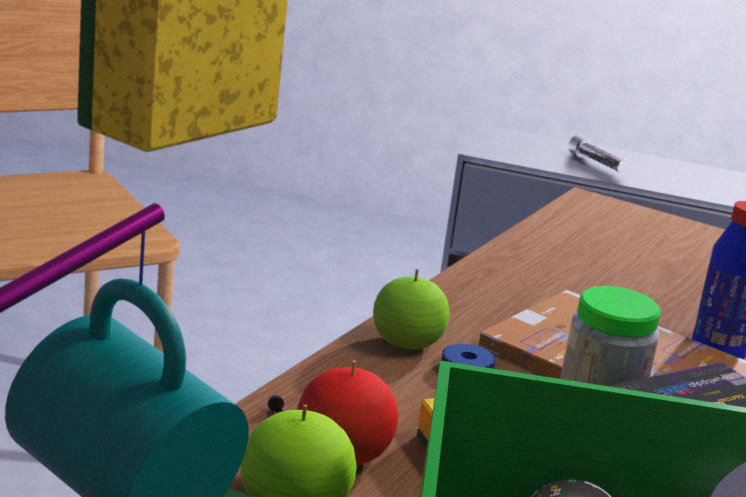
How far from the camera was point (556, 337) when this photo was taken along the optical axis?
1.078 meters

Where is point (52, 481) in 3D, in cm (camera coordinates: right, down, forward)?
(-58.5, 42.5, 235.0)

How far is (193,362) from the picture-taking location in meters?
2.836

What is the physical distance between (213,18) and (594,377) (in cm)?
58.5

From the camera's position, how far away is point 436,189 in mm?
3782

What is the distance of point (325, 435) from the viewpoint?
31.05 inches

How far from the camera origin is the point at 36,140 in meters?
4.070

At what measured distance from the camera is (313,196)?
12.765ft

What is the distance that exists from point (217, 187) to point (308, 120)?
34.6cm

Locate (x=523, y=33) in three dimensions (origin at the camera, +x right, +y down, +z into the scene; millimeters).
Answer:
(416, -594, 3562)

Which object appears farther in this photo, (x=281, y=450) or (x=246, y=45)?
(x=281, y=450)

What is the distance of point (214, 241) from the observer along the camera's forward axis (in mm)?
3490

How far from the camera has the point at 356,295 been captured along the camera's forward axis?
128.68 inches

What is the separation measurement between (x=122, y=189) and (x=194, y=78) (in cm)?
211.4

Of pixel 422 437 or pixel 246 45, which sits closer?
pixel 246 45

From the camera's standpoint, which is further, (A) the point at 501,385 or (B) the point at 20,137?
(B) the point at 20,137

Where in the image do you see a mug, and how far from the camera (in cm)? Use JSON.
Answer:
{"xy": [124, 408], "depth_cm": 56.0}

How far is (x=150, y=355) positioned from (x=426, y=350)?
19.30 inches
